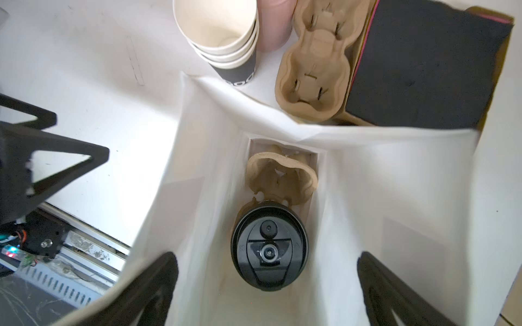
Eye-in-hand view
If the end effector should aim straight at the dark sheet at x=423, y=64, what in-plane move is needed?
Go 0.243 meters to the right and 0.085 meters up.

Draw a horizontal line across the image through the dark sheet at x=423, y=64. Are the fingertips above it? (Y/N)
N.

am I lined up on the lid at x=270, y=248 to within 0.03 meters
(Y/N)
N

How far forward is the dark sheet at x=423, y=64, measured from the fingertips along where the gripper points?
It's 0.255 meters.

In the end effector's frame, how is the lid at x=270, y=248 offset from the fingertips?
In the tool frame, the offset from the fingertips to the lid at x=270, y=248 is 0.004 meters to the right, 0.059 meters down and 0.057 meters forward.

